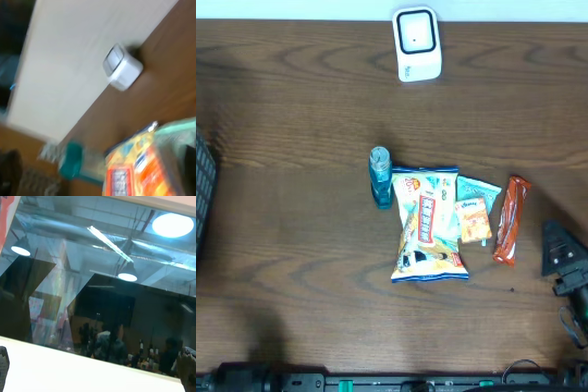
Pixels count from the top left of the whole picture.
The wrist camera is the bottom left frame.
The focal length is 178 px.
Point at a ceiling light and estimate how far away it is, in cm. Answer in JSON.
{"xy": [172, 224], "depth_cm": 97.5}
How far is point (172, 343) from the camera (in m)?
0.903
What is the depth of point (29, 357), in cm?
84.0
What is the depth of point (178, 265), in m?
0.963
